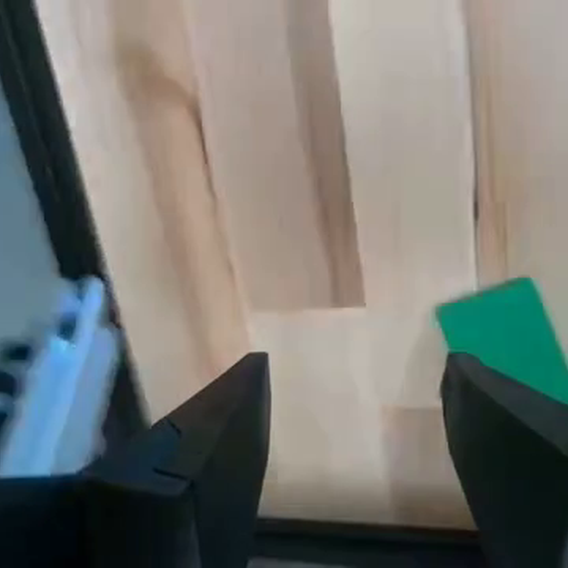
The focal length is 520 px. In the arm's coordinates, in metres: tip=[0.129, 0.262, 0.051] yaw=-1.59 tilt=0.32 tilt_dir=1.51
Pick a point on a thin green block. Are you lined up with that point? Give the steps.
Thin green block: at (497, 325)
Spot straight below the gripper: (406, 281)
Gap right in the image: about 0.029 m
Gap up in the image: about -0.011 m
Image right, in the arm's axes = (cos(yaw), sin(yaw)) = (cos(-1.59), sin(-1.59)) = (-0.019, -1.000)
Image up, in the arm's axes = (-sin(yaw), cos(yaw)) = (1.000, -0.019)
Move = gap right * image right + gap up * image up = 0.029 * (-0.019, -1.000) + (-0.011) * (1.000, -0.019) = (-0.012, -0.029) m
Target = tip + move = (0.129, 0.262) + (-0.012, -0.029) = (0.117, 0.233) m
Length of the move = sqrt((-0.012)^2 + (-0.029)^2) = 0.031 m
Lined up (within 0.02 m)? 0.031 >= 0.02, so no
